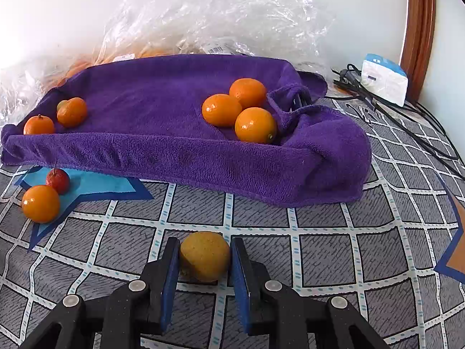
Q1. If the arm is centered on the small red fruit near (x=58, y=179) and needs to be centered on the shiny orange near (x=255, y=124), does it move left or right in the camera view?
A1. right

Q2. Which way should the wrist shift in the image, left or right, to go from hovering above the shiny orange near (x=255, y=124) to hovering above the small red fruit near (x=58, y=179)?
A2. left

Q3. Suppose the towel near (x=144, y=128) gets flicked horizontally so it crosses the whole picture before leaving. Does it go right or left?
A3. right

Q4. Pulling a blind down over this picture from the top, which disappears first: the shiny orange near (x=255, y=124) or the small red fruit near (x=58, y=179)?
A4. the shiny orange

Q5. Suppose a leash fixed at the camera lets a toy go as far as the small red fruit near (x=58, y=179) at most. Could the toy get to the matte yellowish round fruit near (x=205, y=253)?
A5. yes

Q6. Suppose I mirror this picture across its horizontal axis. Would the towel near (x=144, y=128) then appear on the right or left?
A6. left

